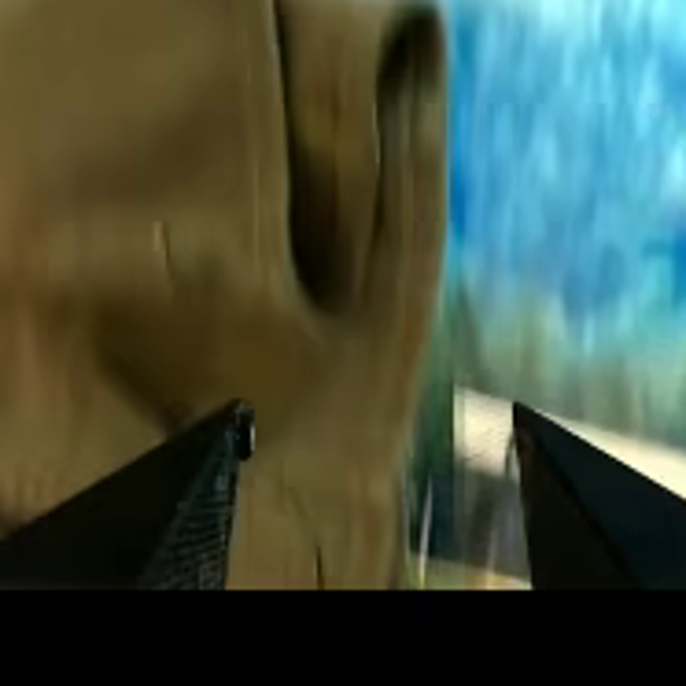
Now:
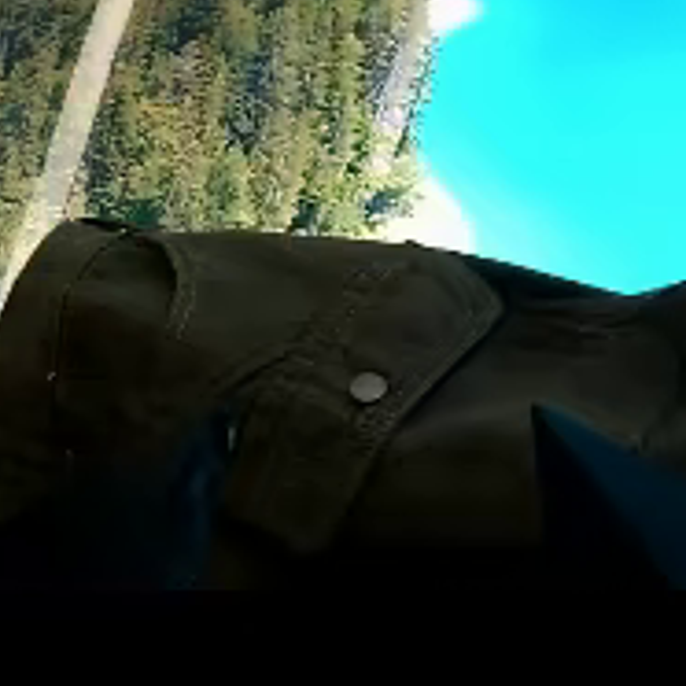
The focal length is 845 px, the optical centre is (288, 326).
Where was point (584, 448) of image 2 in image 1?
on the gripper
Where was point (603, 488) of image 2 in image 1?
on the gripper
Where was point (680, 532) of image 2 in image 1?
on the gripper
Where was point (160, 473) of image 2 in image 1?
on the gripper
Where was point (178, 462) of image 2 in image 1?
on the gripper
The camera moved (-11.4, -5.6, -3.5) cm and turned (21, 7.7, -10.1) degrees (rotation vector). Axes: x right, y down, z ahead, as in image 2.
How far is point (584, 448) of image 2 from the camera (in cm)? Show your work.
Same point in image 1: it moves with the camera, so can't triangulate
Depth ≈ 14.1 cm
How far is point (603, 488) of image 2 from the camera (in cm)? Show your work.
Same point in image 1: it moves with the camera, so can't triangulate
Depth ≈ 12.9 cm
